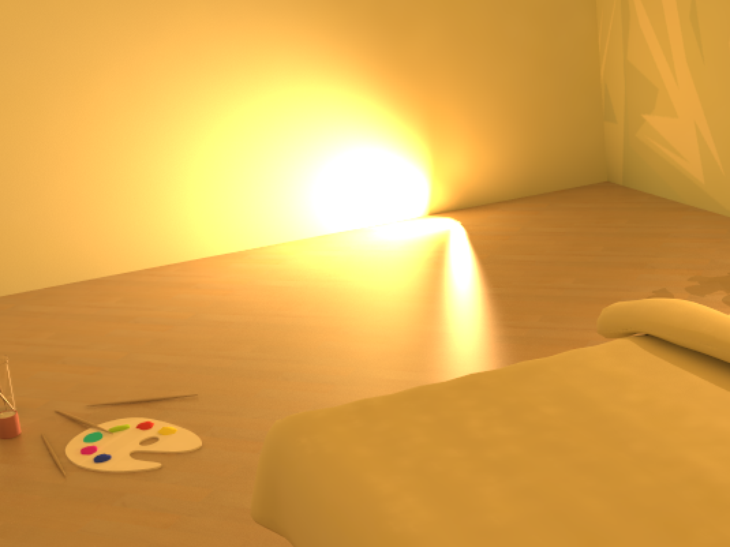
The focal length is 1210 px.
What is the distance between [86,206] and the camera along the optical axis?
470 centimetres

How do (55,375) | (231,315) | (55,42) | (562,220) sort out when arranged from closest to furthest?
(55,375) < (231,315) < (55,42) < (562,220)

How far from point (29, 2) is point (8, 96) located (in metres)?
0.36

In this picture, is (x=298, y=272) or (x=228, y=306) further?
(x=298, y=272)

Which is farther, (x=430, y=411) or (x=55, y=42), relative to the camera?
(x=55, y=42)

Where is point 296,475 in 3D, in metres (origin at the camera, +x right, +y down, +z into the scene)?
(-0.11, 0.32, 1.94)

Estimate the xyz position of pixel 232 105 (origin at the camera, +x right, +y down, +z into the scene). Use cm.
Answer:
(-53, -67, 481)

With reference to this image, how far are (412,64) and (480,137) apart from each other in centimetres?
45

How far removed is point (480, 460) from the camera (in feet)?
6.08

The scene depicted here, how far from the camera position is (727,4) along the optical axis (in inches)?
173

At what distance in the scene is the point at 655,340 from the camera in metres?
2.26

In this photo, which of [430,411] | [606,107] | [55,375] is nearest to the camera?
[430,411]

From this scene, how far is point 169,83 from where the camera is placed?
15.4ft

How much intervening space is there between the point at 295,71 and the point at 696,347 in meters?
3.02

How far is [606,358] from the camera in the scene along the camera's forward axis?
2200 millimetres

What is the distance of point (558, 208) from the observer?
5088 mm

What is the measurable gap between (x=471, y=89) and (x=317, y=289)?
1347 millimetres

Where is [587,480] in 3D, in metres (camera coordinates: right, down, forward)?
(0.32, 0.30, 1.76)

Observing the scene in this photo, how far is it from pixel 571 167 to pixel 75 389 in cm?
267

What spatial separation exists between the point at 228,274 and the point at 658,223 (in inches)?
65.7

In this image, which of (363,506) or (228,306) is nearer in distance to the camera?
(363,506)

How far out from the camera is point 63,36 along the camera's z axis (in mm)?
4519

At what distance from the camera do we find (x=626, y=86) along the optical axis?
5.16 m
